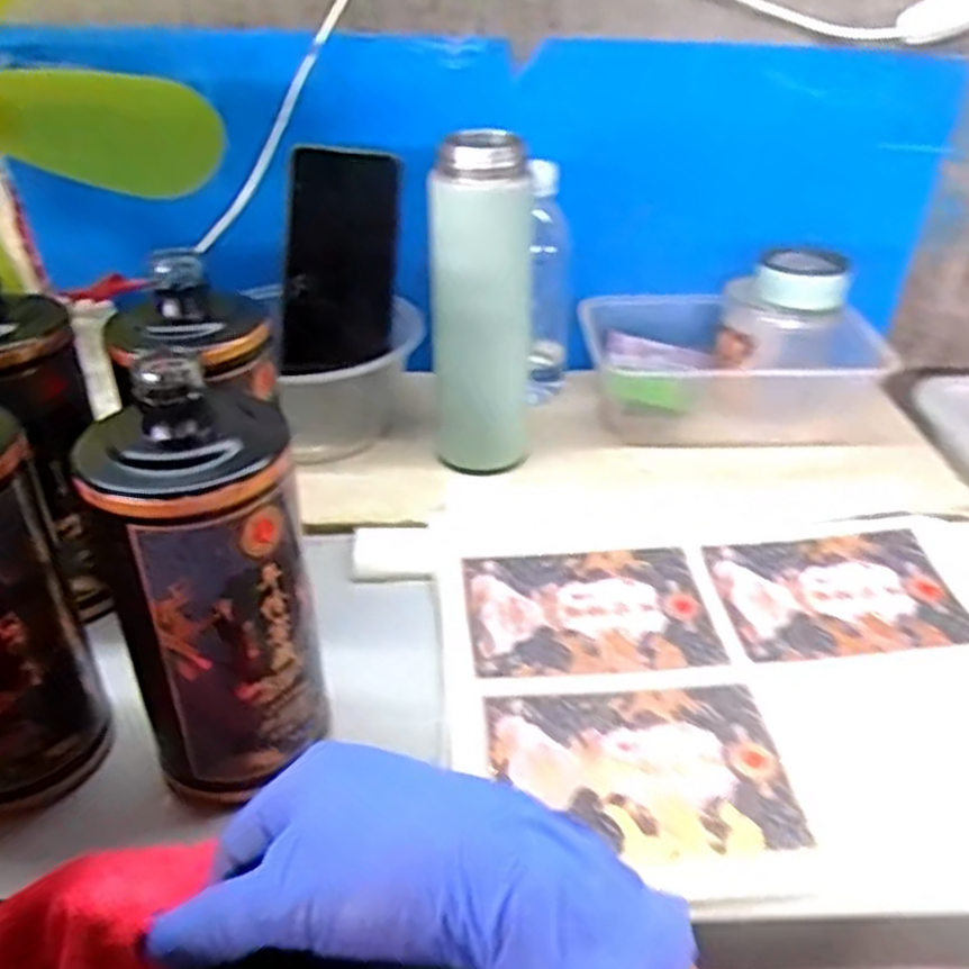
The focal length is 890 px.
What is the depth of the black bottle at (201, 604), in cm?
37.1
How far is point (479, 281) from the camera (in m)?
0.53
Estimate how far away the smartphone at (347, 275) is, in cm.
63.0
